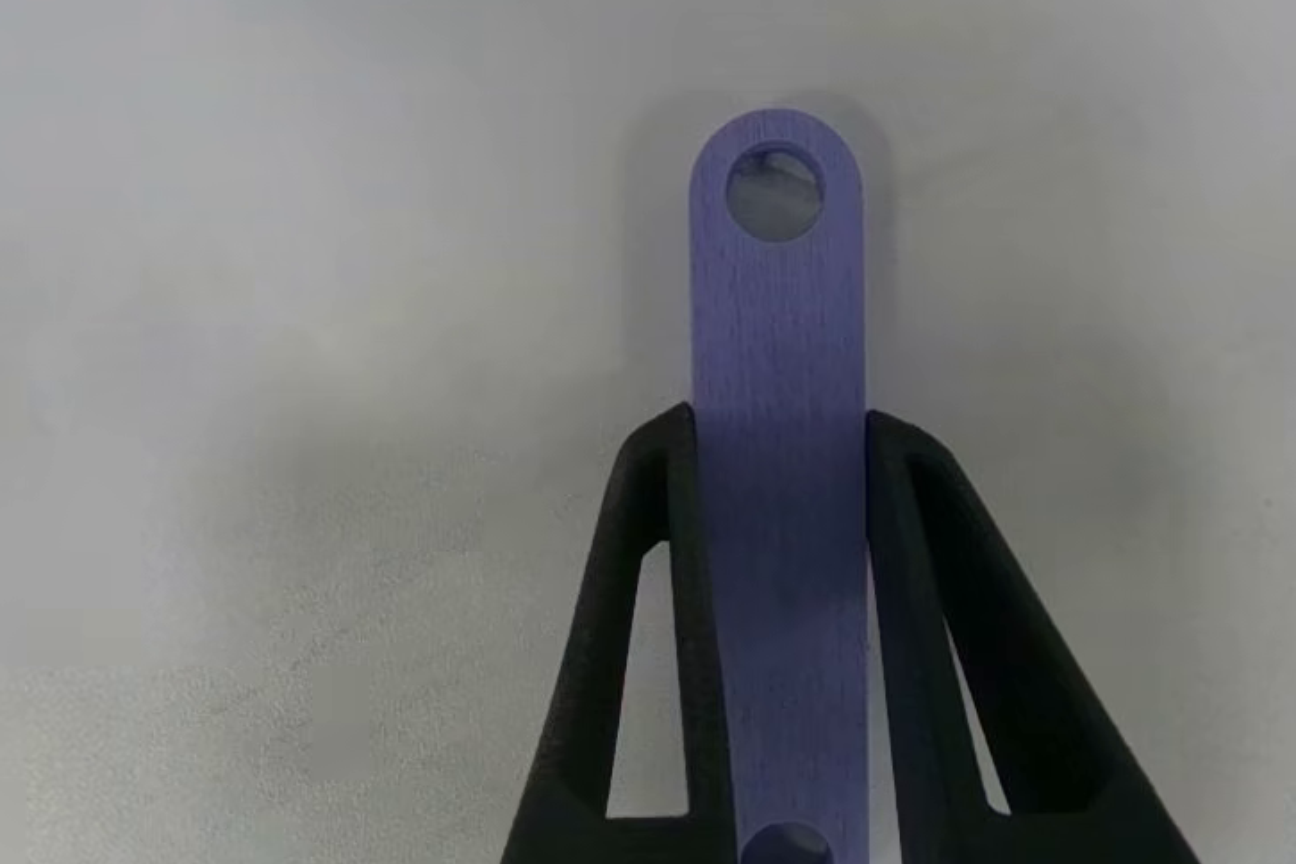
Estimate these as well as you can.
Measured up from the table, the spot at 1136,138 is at 0.0 in.
